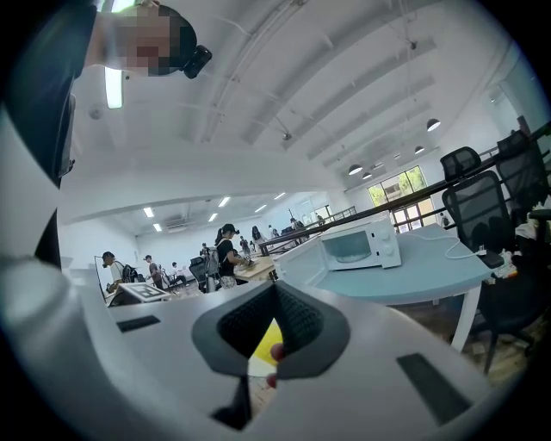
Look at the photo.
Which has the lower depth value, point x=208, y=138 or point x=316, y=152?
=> Point x=208, y=138
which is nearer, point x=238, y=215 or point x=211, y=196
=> Point x=211, y=196
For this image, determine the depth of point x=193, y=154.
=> About 2.32 meters
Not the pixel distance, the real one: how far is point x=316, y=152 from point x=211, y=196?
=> About 4.42 meters
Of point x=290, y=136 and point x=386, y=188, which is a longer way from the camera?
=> Point x=386, y=188
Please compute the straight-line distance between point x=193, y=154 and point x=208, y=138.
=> About 0.49 meters
